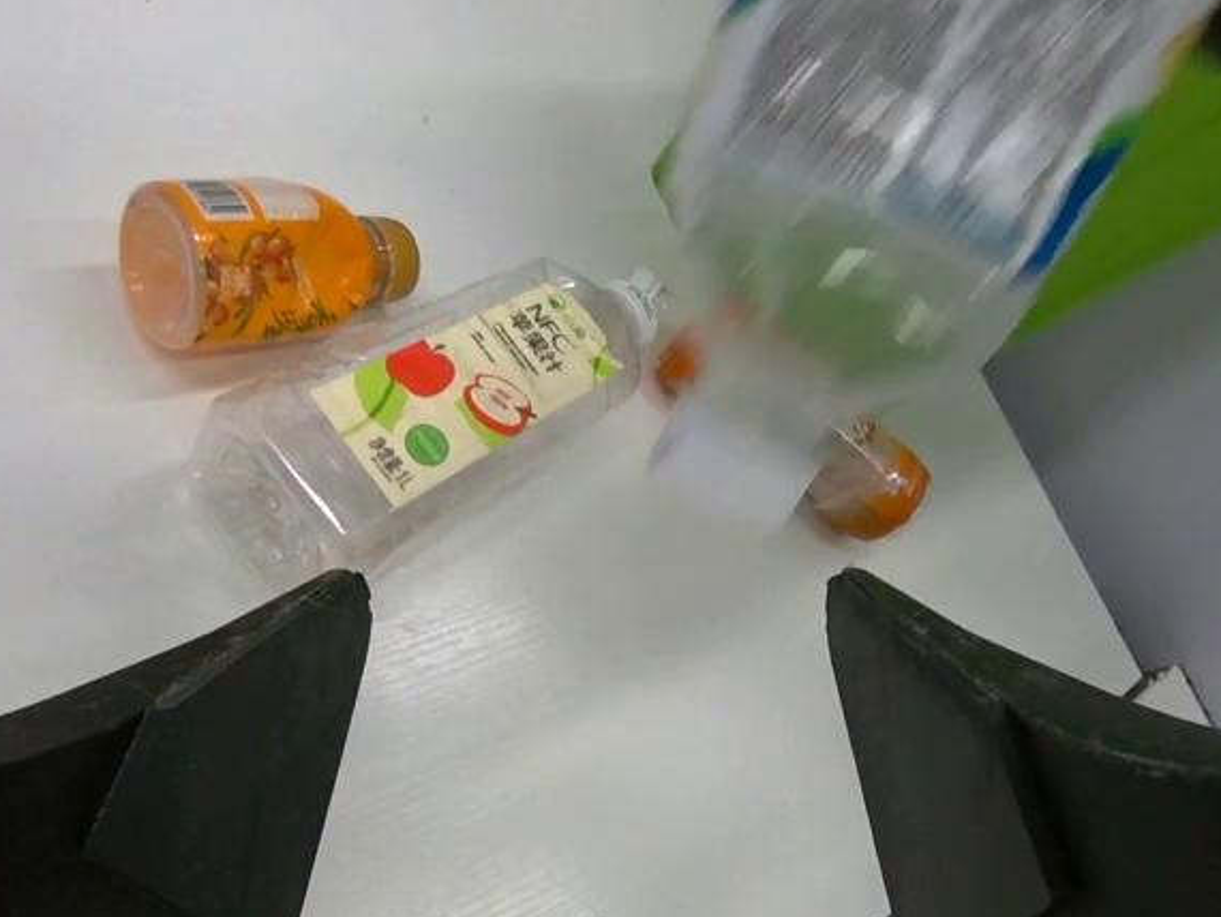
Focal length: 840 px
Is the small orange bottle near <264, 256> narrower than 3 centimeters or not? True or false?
False
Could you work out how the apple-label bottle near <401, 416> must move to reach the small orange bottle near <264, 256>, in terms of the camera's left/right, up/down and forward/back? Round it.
Left 6 centimeters, up 6 centimeters, forward 2 centimeters
